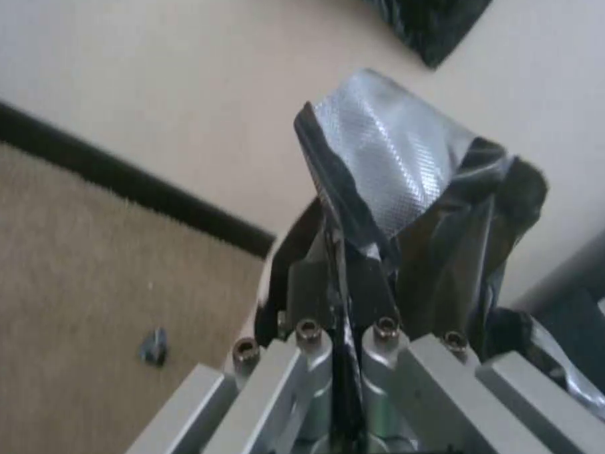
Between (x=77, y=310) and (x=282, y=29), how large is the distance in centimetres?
37.9

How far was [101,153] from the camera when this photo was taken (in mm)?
493

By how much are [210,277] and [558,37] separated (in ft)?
1.777

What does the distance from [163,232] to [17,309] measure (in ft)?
0.697

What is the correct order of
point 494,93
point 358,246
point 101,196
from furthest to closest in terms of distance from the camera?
point 101,196, point 494,93, point 358,246

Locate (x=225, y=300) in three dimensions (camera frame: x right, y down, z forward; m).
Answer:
(-0.135, 0.098, 0.576)

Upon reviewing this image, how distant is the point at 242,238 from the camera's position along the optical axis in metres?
0.601

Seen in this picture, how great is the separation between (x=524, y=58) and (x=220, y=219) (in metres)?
0.468

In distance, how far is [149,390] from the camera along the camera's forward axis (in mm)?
436

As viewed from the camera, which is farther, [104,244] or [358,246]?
[104,244]

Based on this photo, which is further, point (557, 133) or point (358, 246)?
point (557, 133)

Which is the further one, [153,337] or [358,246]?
[153,337]

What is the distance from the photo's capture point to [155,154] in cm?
49.6

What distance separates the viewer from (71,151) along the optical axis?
1.605 ft

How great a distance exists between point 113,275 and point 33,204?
0.129 m

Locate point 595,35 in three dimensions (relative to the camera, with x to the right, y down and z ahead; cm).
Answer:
(30.9, -15.2, 33.8)

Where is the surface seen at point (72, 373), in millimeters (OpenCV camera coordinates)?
(-280, 134, 396)

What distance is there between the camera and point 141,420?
16.32 inches

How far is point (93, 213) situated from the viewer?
1.659 feet

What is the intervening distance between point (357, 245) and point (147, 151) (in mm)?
450

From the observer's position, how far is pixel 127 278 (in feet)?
1.610

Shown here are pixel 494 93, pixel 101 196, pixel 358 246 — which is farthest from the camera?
pixel 101 196

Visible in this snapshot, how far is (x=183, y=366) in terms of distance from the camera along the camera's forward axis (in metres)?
0.478
